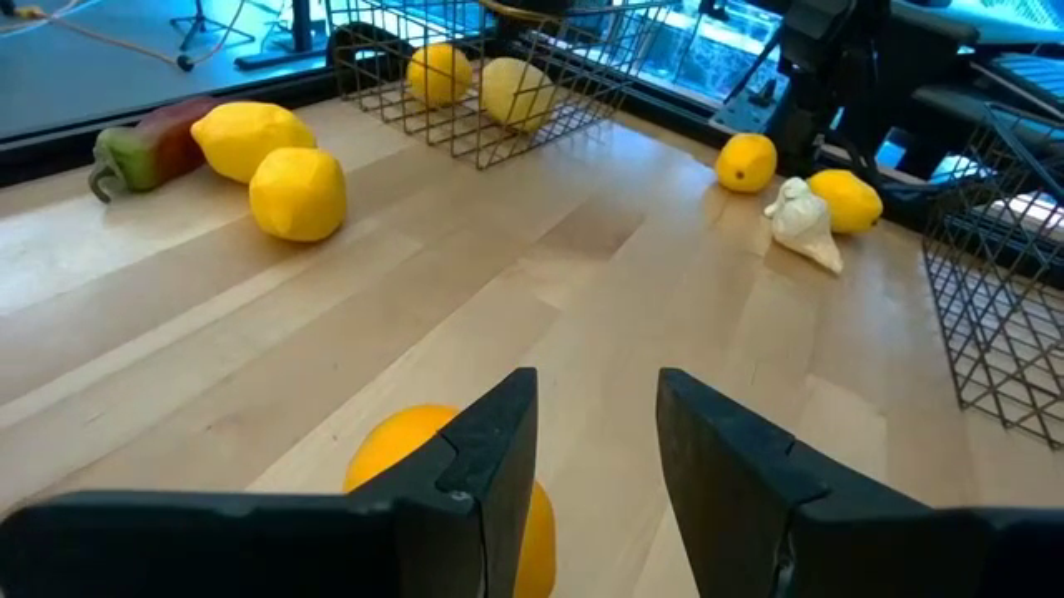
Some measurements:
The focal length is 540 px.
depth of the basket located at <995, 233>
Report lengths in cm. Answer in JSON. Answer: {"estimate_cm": 49}
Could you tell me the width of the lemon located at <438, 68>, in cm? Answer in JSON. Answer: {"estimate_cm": 5}
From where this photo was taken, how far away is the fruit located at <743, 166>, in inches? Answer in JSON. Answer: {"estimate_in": 18}
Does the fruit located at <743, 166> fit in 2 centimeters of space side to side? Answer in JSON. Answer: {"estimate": false}
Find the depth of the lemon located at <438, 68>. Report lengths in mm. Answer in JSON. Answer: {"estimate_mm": 469}
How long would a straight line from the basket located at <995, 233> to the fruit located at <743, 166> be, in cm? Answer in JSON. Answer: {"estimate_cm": 25}
